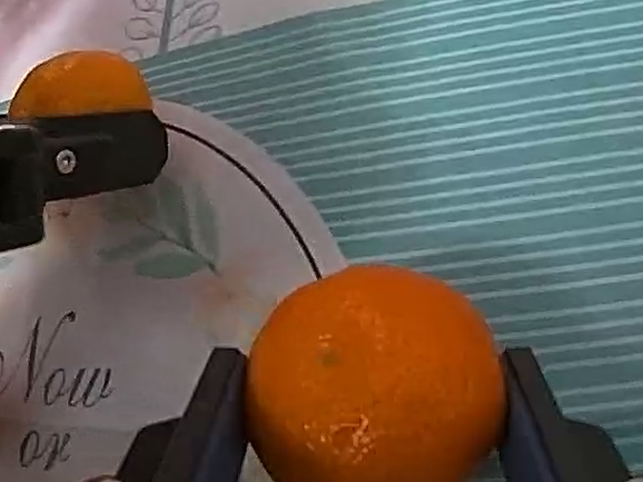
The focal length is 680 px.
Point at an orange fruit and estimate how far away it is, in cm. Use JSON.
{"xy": [377, 377], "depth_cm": 9.8}
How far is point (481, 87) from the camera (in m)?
0.160
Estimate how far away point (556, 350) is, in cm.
13.2
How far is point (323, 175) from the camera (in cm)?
16.5
